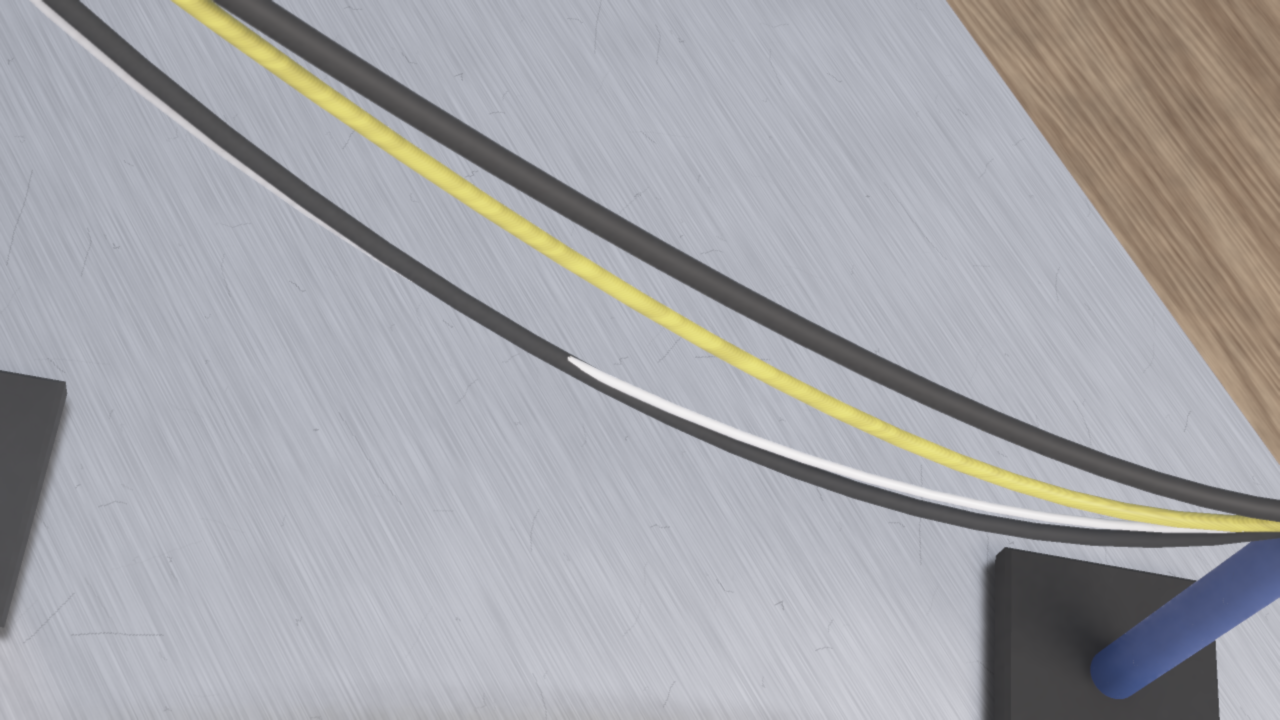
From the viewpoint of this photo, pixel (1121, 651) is 73.9 cm away.
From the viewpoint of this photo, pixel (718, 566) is 76.7 cm away.
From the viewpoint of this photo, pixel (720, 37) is 89.0 cm away.
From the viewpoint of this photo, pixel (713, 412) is 79.9 cm away.
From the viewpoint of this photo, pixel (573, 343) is 79.9 cm away.
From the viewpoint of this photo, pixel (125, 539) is 72.0 cm away.
